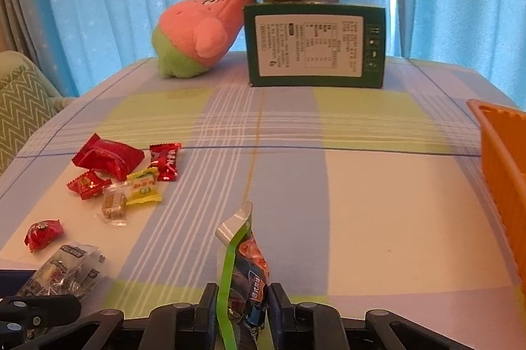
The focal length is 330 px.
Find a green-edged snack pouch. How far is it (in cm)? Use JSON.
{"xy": [242, 303], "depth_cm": 12.4}
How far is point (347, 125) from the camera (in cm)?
35.5
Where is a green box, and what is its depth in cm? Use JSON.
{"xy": [298, 43], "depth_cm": 41.8}
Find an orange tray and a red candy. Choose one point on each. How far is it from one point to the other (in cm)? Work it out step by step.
Orange tray: at (519, 177), depth ≈ 16.8 cm
Red candy: at (111, 158), depth ≈ 30.8 cm
Gap in the image plane ≈ 32.6 cm
Depth gap = 30.8 - 16.8 = 14.0 cm
Straight-line distance = √(gap in the image plane² + depth gap²) = √(32.6² + 14.0²) = 35.5 cm
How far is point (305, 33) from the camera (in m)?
0.406
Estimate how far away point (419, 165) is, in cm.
29.4
